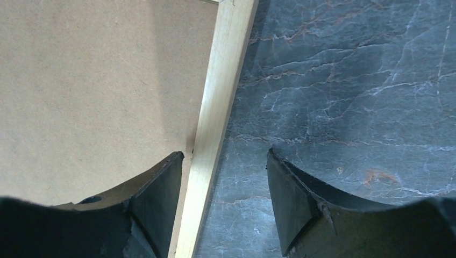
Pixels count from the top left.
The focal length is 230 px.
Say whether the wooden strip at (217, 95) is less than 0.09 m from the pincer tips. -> yes
